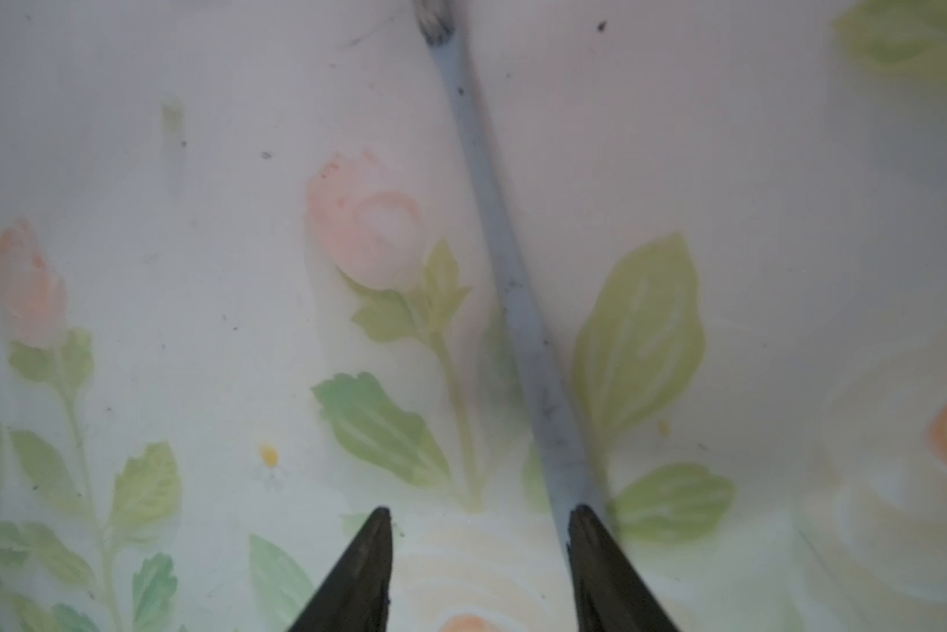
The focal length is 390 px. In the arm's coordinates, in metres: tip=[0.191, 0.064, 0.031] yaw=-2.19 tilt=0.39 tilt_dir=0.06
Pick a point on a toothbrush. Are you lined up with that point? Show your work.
Toothbrush: at (553, 409)
Going straight down, the gripper lands at: (504, 459)
Error right in the image ≈ 0.015 m
Error up in the image ≈ 0.017 m
Image right, in the arm's axes = (cos(yaw), sin(yaw)) = (cos(-2.19), sin(-2.19)) = (-0.580, -0.814)
Image up, in the arm's axes = (-sin(yaw), cos(yaw)) = (0.814, -0.580)
Move = error right * image right + error up * image up = 0.015 * (-0.580, -0.814) + 0.017 * (0.814, -0.580) = (0.005, -0.022) m
Target = tip + move = (0.191, 0.064) + (0.005, -0.022) = (0.196, 0.042) m
Length of the move = sqrt(0.005^2 + (-0.022)^2) = 0.023 m
Lined up (within 0.02 m)? 0.023 >= 0.02, so no
